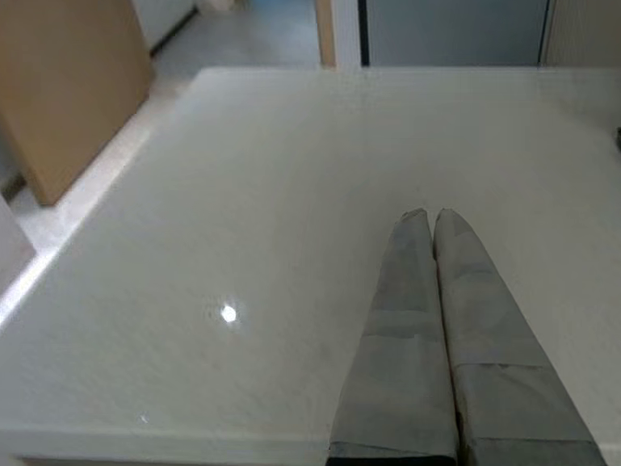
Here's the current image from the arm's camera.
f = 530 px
[request] Compute the depth of point 278,255 in camera coordinates.
[reply] 477 mm
[request] Depth check: which is nearer the camera, point 209,26 or point 598,327?
[reply] point 598,327
[request] What's the distance to point 282,455 from the camera position?
[reply] 338 mm
[request] Which of these is closer to the viewer: point 534,260 or point 241,392?
[reply] point 241,392
